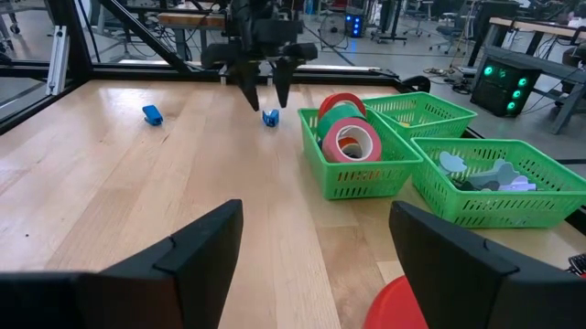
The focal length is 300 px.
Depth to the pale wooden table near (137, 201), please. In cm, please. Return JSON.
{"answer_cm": 32.0}
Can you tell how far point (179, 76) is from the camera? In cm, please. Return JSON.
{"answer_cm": 68.1}
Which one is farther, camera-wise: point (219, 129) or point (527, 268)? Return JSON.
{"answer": "point (219, 129)"}
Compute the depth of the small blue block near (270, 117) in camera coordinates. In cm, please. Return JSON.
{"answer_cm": 49.7}
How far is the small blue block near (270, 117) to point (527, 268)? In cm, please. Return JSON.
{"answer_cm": 45.7}
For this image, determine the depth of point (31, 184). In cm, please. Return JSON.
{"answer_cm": 33.3}
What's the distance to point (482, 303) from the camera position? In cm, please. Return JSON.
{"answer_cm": 6.2}
